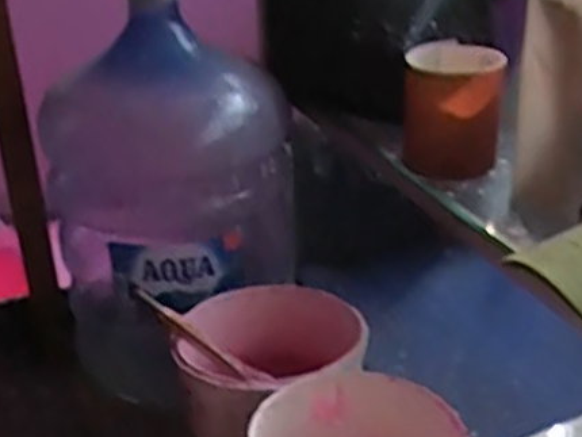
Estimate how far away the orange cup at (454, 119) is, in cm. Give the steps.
Edge pixels: (454, 40), (454, 181)
True size ≈ 13.1 cm
Size in the image = 181 - 40 = 141 px
Focal length ≈ 900 px
Distance from the camera = focal length * true size / size in the image = 900 * 13.1 / 141 = 83.6 cm
